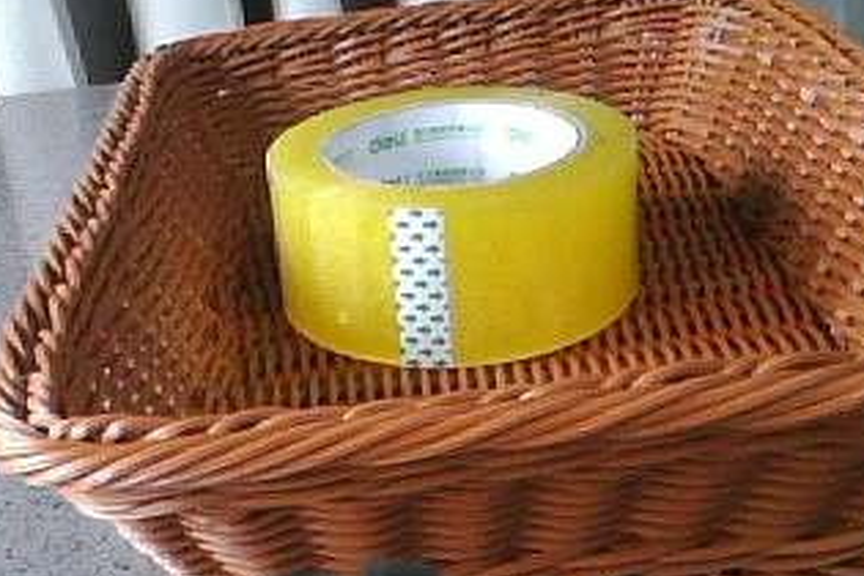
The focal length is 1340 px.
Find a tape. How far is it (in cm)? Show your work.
Position in the image: (453, 223)
Opposite edges: (275, 227), (634, 227)
Size in pixels = 634 - 275 = 359 px
Actual size: about 10.6 cm
Distance = focal length * actual size / size in pixels = 1340 * 10.6 / 359 = 39.6 cm
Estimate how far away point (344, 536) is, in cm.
27.0
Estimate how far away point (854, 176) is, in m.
0.392
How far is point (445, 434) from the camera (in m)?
0.241
